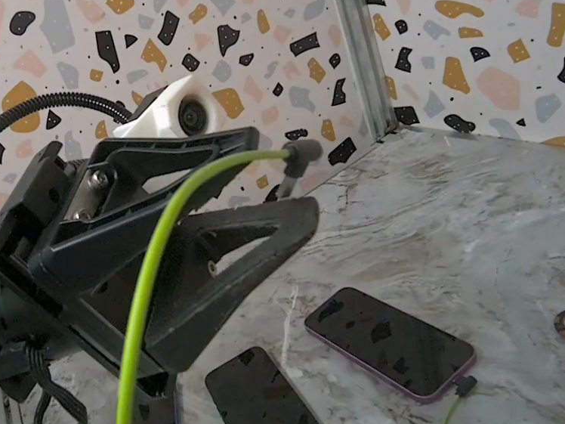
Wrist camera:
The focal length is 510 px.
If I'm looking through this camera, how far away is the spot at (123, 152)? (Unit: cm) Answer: About 19.3 centimetres.
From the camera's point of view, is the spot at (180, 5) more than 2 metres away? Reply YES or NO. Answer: NO.
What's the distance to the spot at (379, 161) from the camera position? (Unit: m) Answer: About 0.847 metres.
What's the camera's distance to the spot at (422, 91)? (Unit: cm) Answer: About 89.3 centimetres.
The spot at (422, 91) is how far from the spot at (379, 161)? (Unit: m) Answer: About 0.134 metres.
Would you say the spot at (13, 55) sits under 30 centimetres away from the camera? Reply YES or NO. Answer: NO.
